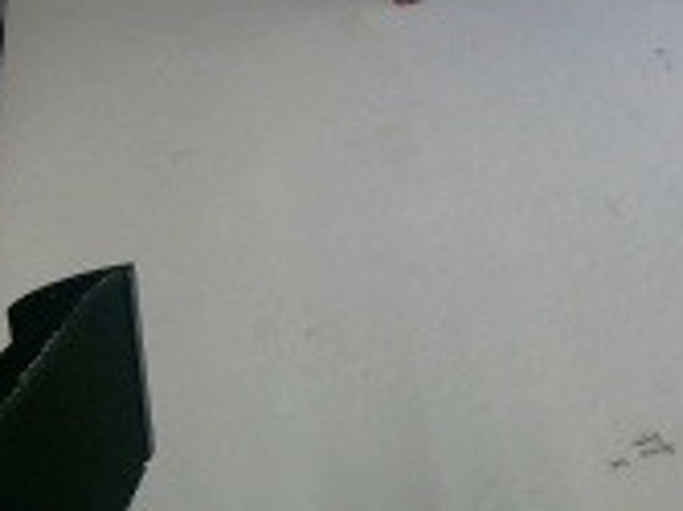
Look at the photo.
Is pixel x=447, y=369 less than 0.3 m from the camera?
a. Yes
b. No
a
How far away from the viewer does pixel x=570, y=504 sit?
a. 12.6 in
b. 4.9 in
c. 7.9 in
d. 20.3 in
c
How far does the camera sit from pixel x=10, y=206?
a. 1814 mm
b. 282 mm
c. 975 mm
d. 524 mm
b
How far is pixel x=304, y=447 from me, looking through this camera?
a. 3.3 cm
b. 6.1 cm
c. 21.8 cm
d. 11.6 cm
c
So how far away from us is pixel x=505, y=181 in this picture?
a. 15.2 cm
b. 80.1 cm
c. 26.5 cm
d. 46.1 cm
c
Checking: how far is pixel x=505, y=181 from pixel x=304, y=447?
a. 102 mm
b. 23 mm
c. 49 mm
a
